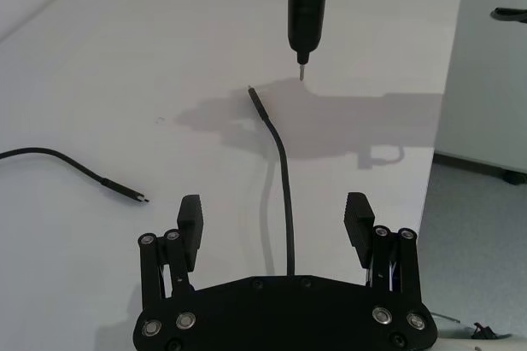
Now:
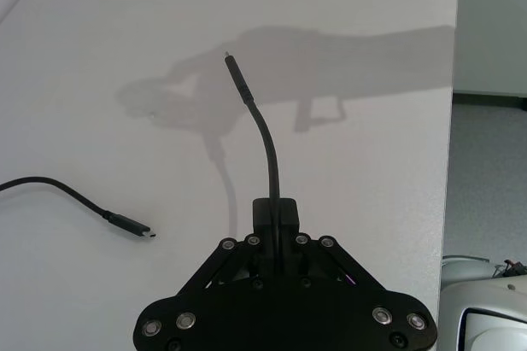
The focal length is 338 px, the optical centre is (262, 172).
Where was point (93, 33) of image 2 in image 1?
[118, 32]
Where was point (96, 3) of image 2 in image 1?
[125, 7]
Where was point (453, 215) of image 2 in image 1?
[430, 272]
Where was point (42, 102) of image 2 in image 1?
[57, 83]
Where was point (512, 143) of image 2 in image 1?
[492, 210]
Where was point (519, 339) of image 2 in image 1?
out of view
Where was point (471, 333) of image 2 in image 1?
out of view
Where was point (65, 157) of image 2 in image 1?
[70, 135]
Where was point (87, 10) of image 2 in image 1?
[116, 11]
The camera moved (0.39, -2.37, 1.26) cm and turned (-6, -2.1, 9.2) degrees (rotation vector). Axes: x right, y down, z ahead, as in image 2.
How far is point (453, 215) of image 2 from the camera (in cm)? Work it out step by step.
In image 1: (430, 272)
Lens distortion: small
Without the rotation = (430, 272) rotated by (6, 2.1, -9.2) degrees = (453, 207)
Disparity in y = 207 − 215 = -8 px, too small to triangulate
Depth by eye ≈ 112.1 cm
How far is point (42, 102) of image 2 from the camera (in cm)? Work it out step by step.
In image 1: (57, 83)
Lens distortion: small
Without the rotation = (57, 83) rotated by (6, 2.1, -9.2) degrees = (54, 80)
Disparity in y = 80 − 102 = -22 px
Pixels from centre = 80 − 172 = -92 px
Depth = (focal length × move down − pixels from centre × move ahead) ÷ disparity = (338 × (-2.37) − (-92) × 1.26) ÷ (-22) = (-801.06 − (-115.92)) ÷ (-22) = -685.14 ÷ (-22) = 31.1 cm
